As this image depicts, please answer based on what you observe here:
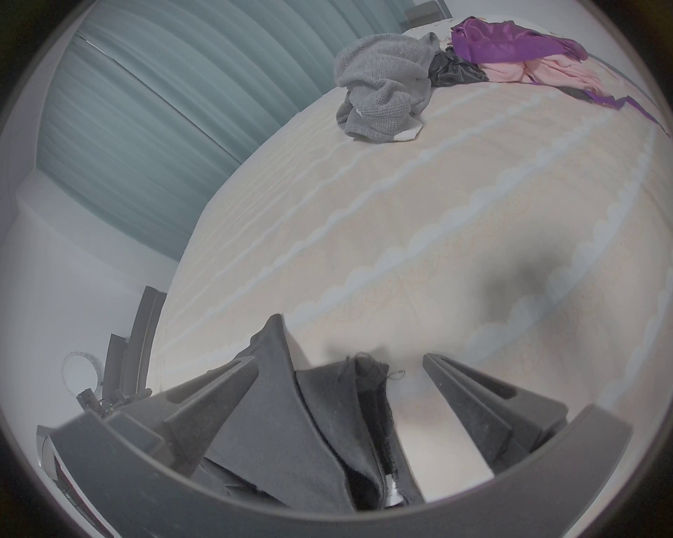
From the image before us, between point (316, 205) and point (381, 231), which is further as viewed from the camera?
point (316, 205)

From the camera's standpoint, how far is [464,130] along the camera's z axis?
5.38 inches

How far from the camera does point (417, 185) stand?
5.60 inches

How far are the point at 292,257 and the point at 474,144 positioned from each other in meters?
0.219

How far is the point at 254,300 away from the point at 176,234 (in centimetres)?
239.6

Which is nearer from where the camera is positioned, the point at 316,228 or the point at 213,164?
the point at 316,228

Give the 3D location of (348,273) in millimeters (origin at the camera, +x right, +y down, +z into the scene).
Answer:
(9, 3, 145)

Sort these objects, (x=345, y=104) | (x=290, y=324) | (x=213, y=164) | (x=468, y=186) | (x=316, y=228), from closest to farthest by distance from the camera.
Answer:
(x=468, y=186) < (x=290, y=324) < (x=316, y=228) < (x=345, y=104) < (x=213, y=164)

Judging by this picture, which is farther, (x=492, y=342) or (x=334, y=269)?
(x=334, y=269)

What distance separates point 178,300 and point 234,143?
1.238m

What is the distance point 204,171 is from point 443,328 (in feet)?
6.016

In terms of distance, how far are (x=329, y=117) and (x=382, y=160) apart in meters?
0.351

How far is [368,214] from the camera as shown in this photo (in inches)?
6.30

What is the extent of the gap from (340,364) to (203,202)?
199.2 centimetres

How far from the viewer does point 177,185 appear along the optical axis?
1.249 metres

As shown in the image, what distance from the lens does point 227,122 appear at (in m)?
0.944

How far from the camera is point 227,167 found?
4.028 feet

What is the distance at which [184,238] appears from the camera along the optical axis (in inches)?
69.83

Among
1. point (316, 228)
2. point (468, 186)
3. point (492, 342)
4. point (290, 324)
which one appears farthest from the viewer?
point (316, 228)

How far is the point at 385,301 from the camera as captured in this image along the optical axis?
118mm

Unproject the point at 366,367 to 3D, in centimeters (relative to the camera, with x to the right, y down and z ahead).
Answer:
(1.8, 5.9, 10.0)

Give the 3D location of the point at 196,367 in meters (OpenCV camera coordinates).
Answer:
(-0.233, 0.162, 0.233)

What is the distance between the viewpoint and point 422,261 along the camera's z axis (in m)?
0.115
